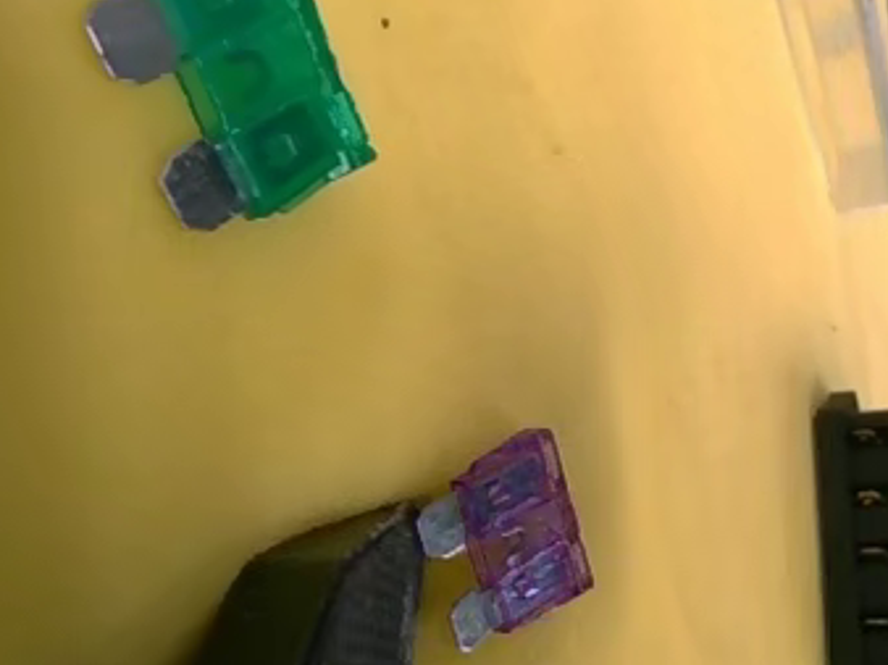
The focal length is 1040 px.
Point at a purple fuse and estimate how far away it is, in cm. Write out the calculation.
Pixel: (508, 513)
Edges: (477, 462), (533, 615)
Size in the image = √((533 − 477)² + (615 − 462)²) = 163 px
Physical size ≈ 1.6 cm
Depth = focal length × physical size ÷ size in the image = 1040 × 1.6 ÷ 163 = 10.2 cm
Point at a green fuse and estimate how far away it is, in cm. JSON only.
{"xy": [222, 14], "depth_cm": 7.0}
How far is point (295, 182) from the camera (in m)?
0.08
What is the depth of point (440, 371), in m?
0.10
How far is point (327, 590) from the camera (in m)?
0.07
